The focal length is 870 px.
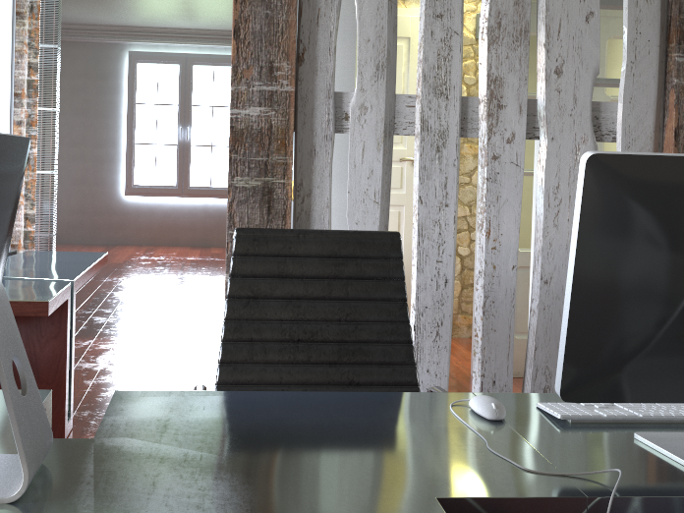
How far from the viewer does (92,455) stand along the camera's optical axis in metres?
1.33

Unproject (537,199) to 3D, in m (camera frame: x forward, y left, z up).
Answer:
(2.58, -0.57, 0.17)

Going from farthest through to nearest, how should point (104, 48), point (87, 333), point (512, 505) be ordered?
point (104, 48) → point (87, 333) → point (512, 505)

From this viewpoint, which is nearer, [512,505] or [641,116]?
[512,505]

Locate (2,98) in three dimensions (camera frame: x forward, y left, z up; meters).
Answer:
(5.31, 2.13, 0.99)

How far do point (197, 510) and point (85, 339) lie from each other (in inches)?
188

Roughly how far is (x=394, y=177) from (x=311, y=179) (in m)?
3.61

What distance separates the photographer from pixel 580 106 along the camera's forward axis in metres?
2.55

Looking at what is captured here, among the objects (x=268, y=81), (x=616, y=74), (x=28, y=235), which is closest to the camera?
(x=268, y=81)

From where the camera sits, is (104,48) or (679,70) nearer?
(679,70)

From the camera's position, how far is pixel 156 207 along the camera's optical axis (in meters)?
12.0

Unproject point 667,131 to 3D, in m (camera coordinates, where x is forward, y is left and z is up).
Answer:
(2.59, -0.95, 0.37)

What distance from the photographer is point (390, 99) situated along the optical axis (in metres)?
2.48

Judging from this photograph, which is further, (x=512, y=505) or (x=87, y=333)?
(x=87, y=333)

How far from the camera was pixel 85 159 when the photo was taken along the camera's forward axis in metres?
11.7

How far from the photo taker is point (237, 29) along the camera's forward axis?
7.69 ft

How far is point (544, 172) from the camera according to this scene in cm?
256

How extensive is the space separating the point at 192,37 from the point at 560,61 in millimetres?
9868

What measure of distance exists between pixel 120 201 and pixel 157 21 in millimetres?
2551

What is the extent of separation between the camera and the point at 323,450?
4.60ft

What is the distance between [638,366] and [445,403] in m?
0.39

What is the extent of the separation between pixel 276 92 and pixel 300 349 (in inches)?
28.8

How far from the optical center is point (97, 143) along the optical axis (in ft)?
38.5
